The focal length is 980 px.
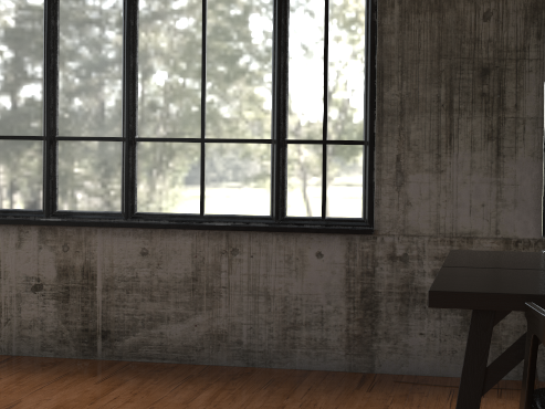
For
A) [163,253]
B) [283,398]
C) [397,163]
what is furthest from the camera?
[163,253]

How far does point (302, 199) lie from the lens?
695 centimetres

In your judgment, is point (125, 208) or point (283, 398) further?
point (125, 208)

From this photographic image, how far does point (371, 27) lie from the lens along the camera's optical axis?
6.72 metres

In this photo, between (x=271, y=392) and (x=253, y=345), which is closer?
(x=271, y=392)

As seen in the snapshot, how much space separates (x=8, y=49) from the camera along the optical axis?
24.3 feet

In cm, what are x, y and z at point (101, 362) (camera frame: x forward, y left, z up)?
(719, 122, -112)

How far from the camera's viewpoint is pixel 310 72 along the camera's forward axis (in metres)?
6.89

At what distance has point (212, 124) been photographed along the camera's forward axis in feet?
23.2

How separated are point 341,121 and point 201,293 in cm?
157

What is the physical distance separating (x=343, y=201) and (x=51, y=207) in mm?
2171

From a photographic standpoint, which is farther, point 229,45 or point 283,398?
point 229,45

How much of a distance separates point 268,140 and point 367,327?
58.6 inches

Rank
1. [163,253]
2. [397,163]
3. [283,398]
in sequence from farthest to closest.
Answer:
1. [163,253]
2. [397,163]
3. [283,398]

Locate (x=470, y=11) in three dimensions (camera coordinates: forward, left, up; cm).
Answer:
(650, -133, 130)

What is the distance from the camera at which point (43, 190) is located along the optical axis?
7386 mm

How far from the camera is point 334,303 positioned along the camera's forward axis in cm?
683

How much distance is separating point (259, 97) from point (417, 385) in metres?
2.28

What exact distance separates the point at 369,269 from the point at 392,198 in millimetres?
517

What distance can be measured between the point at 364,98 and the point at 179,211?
61.7 inches

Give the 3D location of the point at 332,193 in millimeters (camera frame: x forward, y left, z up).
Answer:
(6897, -422, 74)

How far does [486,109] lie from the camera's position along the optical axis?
6.51 metres

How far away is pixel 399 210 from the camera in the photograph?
6.69m
